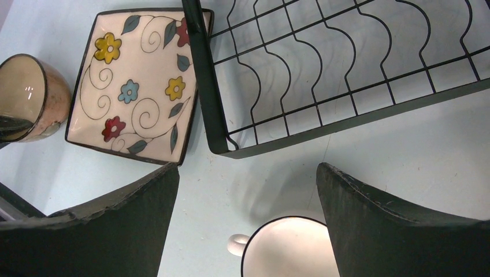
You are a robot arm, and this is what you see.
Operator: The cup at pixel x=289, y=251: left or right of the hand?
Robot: right
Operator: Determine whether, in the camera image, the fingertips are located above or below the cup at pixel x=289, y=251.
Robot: above
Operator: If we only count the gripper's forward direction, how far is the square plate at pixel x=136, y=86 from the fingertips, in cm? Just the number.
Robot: 20.4
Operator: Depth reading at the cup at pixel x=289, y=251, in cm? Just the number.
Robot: 26.4
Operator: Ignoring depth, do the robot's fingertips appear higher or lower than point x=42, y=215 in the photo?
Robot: higher
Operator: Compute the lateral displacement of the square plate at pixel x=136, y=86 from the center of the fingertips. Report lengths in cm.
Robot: left: 15.9
